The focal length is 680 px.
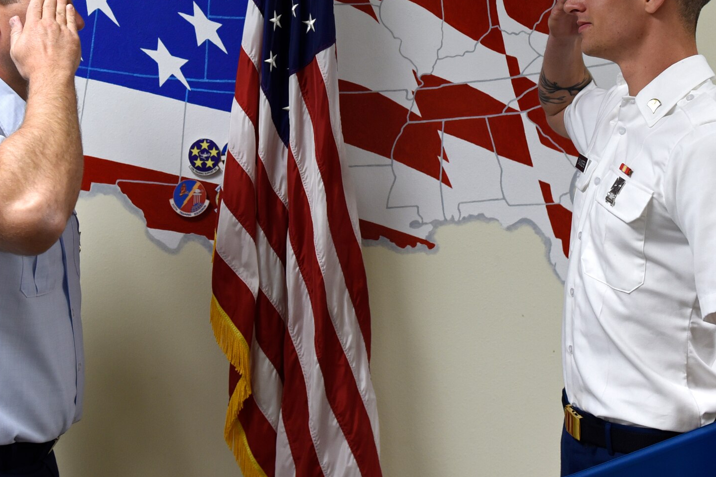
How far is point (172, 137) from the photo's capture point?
1820mm

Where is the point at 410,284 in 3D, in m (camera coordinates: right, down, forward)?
(0.15, 0.13, 1.92)

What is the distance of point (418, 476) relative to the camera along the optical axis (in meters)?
1.95

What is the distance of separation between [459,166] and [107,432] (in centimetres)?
123

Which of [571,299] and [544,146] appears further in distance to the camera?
[544,146]

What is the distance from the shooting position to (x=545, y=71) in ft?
5.74

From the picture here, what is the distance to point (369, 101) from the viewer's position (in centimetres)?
188

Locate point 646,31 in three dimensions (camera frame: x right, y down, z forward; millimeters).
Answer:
(558, -402, 1323)

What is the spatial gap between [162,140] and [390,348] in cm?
86

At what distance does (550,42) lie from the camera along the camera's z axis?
1.69m

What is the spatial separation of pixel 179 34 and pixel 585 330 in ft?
4.16

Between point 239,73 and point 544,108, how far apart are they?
81 centimetres

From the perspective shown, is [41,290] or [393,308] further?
[393,308]

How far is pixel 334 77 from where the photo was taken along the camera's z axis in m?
1.69

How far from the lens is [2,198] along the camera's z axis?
3.09 feet

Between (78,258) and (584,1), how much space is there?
4.05ft

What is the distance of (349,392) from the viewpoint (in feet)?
5.61

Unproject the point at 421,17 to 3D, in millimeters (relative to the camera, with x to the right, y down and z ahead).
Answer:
(177, -617, 1863)

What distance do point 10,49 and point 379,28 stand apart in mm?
1000

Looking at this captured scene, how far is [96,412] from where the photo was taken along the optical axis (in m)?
1.87
